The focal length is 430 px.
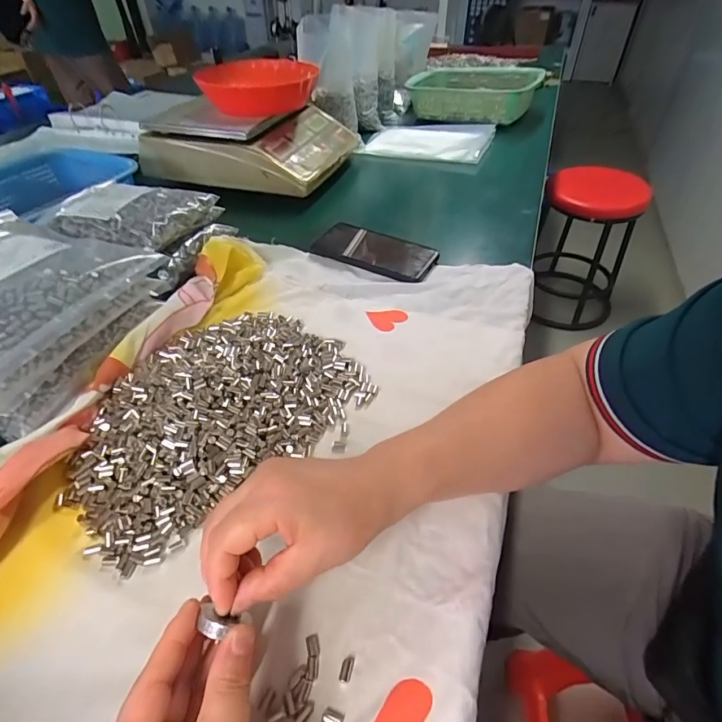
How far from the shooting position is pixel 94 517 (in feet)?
1.059

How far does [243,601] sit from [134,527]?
0.435 feet

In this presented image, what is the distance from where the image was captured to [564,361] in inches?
13.34

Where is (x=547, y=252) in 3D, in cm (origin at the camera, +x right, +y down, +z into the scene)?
(76.1, -44.1, 176.2)

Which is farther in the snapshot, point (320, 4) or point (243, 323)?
point (320, 4)

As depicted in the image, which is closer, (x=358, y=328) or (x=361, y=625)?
(x=361, y=625)

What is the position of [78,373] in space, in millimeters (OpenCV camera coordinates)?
(-260, 12, 398)

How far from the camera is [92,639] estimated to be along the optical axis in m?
0.266

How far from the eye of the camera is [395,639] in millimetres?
264

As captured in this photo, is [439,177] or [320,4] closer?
[439,177]

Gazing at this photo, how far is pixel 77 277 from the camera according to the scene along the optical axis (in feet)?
1.271

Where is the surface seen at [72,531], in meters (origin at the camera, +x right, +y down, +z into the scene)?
(-0.212, 0.125, 0.318)

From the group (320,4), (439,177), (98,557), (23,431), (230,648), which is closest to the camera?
(230,648)

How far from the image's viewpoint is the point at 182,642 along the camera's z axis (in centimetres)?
21.7

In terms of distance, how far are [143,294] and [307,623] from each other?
35.0 centimetres

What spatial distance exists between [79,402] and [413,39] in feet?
3.784

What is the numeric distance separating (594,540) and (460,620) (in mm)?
244

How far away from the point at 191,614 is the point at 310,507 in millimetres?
84

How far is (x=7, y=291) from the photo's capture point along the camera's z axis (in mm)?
357

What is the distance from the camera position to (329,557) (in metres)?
0.235

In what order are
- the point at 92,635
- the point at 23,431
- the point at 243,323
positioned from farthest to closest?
the point at 243,323 > the point at 23,431 > the point at 92,635

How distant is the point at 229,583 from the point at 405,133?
95.2 centimetres

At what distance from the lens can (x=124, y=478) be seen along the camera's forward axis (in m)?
0.337
